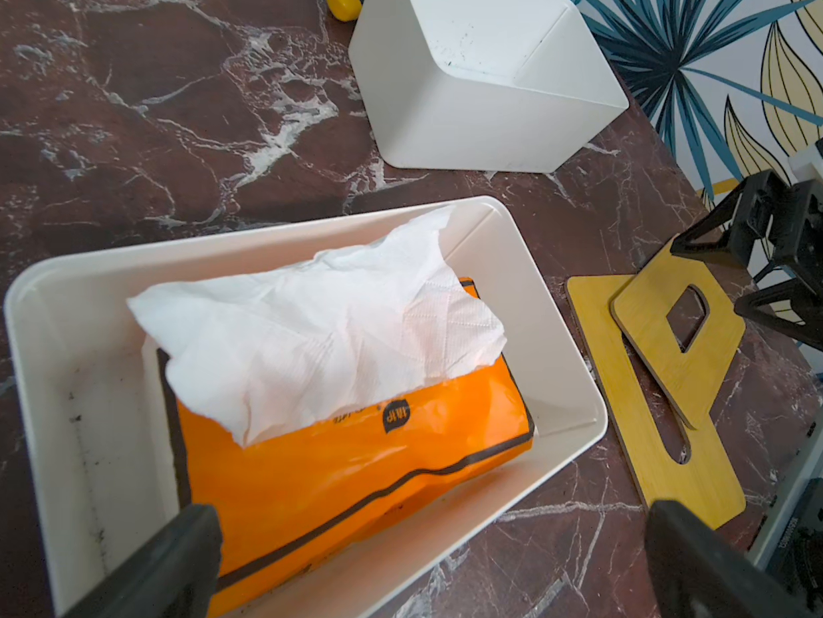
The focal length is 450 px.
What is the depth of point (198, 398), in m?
0.14
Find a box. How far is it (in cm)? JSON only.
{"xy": [488, 84], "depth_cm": 29.7}
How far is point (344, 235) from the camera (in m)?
0.20
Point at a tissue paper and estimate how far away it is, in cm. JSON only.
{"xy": [293, 344], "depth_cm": 16.1}
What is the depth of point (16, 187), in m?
0.22
